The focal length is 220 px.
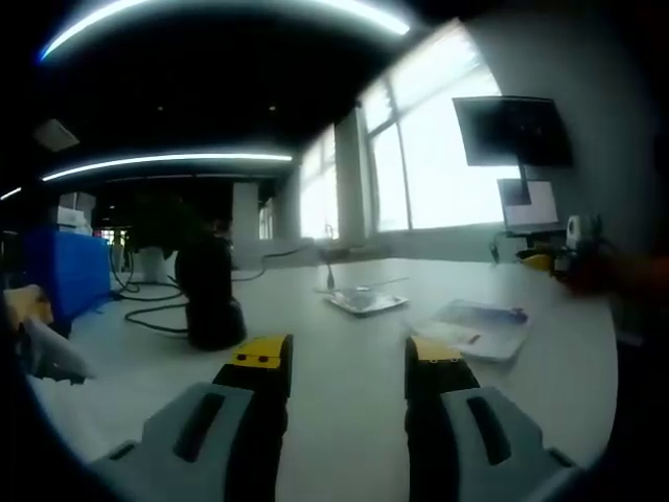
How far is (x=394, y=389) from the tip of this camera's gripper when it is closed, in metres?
0.092

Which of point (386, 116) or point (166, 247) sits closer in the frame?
point (166, 247)

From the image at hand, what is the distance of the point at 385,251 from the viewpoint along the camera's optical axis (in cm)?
224.0

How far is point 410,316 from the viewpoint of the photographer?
36.2cm

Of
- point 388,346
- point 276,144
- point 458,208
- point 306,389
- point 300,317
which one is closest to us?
point 306,389

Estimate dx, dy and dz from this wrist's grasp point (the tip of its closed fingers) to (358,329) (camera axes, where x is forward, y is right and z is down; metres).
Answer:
(0.205, 0.028, 0.079)

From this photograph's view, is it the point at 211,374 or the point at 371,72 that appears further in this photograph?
the point at 371,72

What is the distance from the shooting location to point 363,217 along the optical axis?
245.9cm

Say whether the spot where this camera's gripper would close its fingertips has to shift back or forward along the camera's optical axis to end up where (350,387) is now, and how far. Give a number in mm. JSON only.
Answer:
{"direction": "forward", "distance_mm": 45}

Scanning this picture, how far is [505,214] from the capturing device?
818mm

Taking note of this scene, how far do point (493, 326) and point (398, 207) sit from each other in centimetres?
191.8

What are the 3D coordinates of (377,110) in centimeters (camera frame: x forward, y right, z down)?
(215.2, 41.2, -155.1)

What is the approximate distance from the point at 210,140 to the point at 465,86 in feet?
11.011

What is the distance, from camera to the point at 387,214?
86.83 inches

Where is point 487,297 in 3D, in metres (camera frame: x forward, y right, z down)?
(0.397, 0.317, 0.109)

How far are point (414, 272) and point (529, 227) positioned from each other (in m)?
0.632

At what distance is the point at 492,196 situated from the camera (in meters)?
1.214

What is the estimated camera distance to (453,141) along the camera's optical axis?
1441 mm

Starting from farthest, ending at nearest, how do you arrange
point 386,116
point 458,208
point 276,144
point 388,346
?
point 276,144
point 386,116
point 458,208
point 388,346

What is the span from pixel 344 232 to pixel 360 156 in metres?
0.970

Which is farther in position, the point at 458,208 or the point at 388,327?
the point at 458,208

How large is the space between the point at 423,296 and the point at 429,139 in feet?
5.469

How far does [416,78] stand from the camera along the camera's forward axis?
1.591m

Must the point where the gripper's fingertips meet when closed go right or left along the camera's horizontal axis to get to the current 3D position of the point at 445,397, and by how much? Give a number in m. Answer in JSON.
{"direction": "right", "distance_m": 0.036}

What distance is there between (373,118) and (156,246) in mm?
2477

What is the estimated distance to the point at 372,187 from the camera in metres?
2.401

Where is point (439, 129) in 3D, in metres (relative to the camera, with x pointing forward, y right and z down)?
(1.527, 0.815, -0.980)
